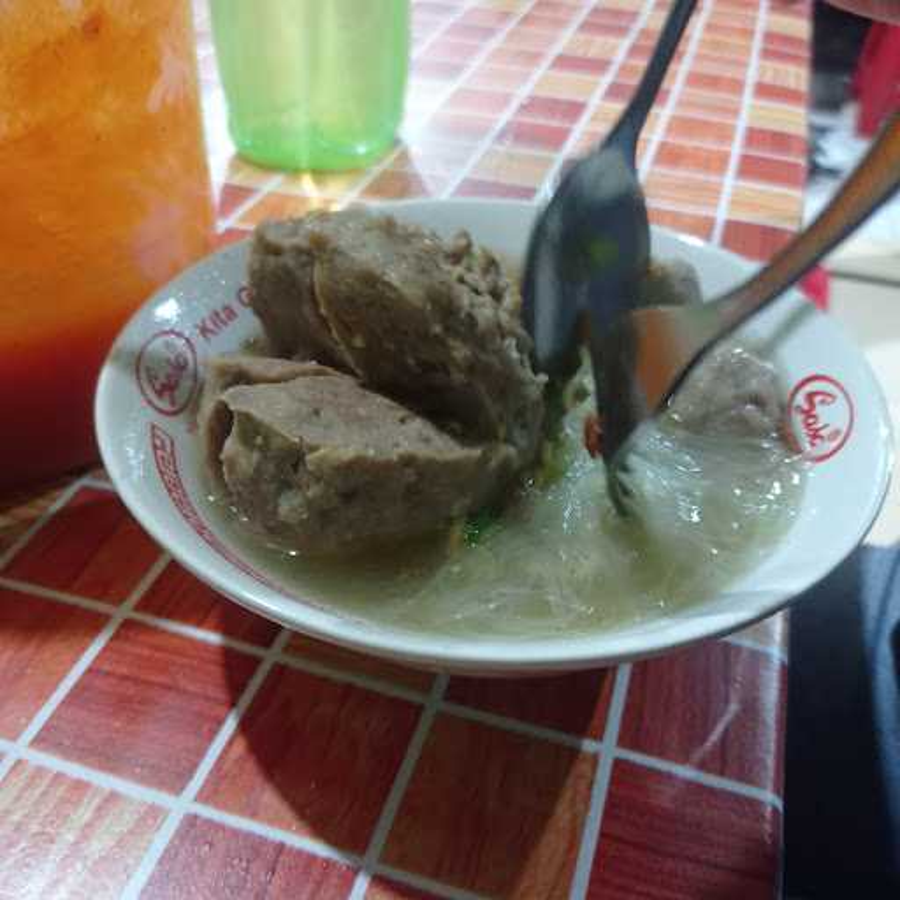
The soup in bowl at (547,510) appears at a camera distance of 31.9 cm.
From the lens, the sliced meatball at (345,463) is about 27.1 cm away.
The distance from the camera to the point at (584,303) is 33.0 cm.
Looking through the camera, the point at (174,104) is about 33.9 cm away.
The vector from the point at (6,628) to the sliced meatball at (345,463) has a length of 9.4 cm.
